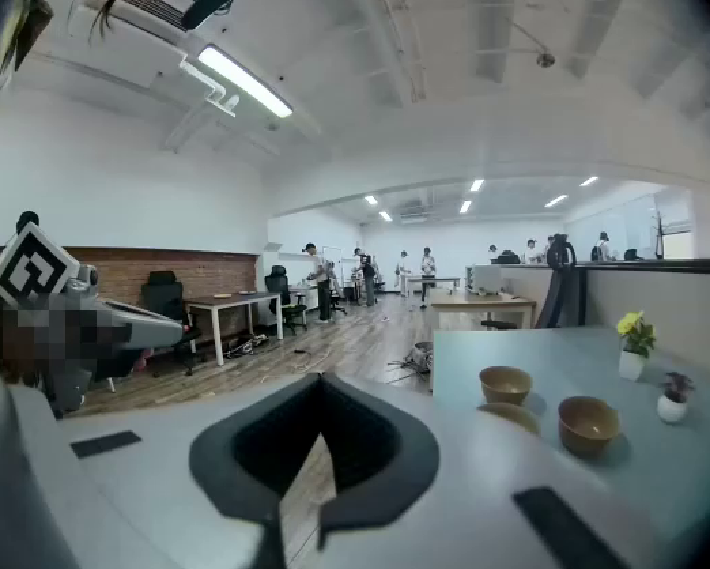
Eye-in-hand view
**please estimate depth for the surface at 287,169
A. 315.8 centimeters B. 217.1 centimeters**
A.

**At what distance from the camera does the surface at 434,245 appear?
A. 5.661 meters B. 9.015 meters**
A.

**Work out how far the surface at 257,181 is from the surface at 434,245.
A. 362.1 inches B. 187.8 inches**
B.

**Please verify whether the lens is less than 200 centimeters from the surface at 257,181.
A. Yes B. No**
B.

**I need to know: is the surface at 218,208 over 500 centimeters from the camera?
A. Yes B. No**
B.

